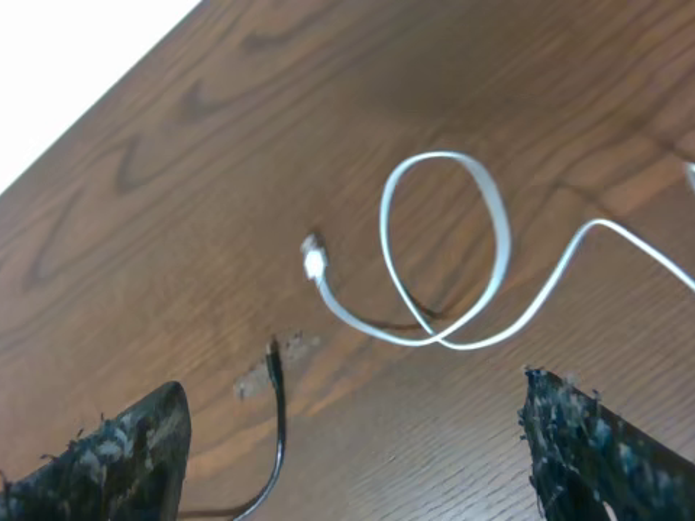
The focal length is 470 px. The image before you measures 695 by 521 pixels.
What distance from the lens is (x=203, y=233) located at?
386 millimetres

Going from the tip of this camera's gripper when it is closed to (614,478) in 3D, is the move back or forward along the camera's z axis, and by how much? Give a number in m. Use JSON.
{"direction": "back", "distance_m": 0.026}

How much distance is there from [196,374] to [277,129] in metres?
0.205

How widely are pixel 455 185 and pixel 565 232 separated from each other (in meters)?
0.076

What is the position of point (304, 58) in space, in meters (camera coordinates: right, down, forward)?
(-0.034, -0.161, 0.373)

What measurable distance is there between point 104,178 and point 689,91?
1.492ft

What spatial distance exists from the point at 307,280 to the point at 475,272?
0.397 ft

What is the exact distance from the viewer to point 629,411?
0.270 meters

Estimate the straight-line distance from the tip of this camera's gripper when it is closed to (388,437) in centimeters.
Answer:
23.8

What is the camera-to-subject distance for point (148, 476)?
3.28 inches

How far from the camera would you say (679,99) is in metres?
0.279

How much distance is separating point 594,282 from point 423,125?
0.154 m

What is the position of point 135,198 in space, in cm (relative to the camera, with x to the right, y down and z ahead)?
(-18.8, -5.5, 41.5)

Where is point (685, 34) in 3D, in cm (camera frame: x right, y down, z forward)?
(20.5, -13.7, 28.3)

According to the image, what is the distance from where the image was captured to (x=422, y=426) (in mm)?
309

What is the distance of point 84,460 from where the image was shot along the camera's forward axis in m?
0.065

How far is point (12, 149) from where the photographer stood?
42.4 cm

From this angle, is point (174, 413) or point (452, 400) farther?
point (452, 400)

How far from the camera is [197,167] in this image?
15.59 inches

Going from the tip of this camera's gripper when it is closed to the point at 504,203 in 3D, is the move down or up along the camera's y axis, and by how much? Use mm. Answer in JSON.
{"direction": "up", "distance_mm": 72}

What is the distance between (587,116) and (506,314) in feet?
0.446

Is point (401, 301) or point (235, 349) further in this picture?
point (235, 349)

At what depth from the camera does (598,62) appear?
298mm

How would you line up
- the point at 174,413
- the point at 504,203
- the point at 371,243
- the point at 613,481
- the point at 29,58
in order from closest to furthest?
the point at 613,481
the point at 174,413
the point at 504,203
the point at 371,243
the point at 29,58

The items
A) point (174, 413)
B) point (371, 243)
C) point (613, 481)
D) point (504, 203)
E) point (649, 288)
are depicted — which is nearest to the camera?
point (613, 481)

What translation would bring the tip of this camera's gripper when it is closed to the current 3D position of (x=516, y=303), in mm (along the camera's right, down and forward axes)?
(108, -7, 203)

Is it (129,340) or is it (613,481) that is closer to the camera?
(613,481)
